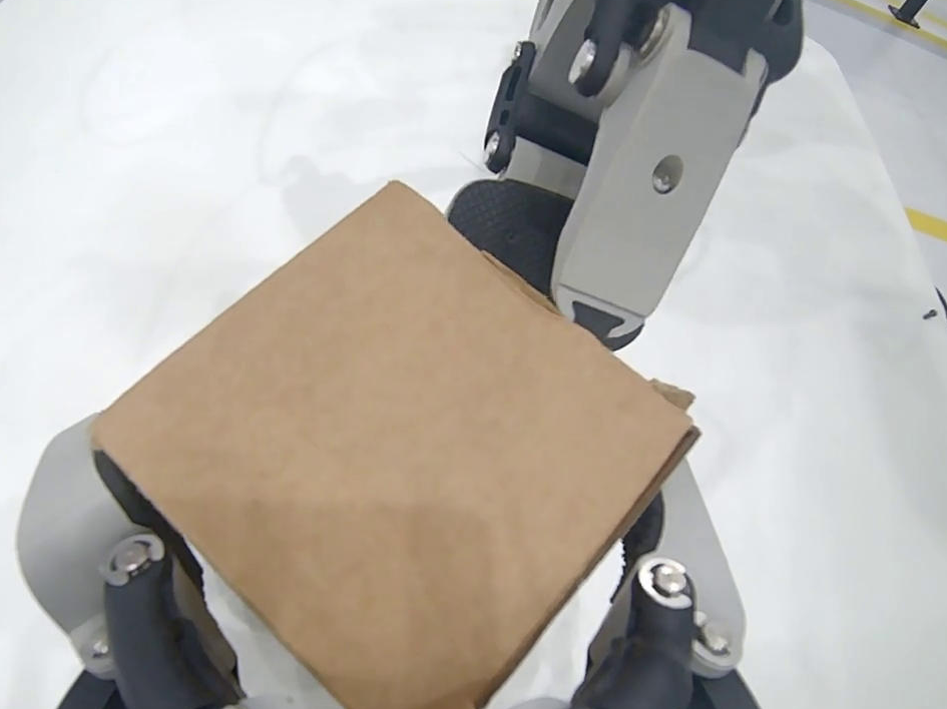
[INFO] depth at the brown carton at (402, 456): 84 millimetres
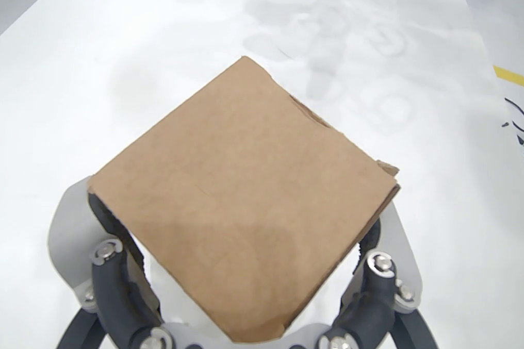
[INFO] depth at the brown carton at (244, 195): 84 millimetres
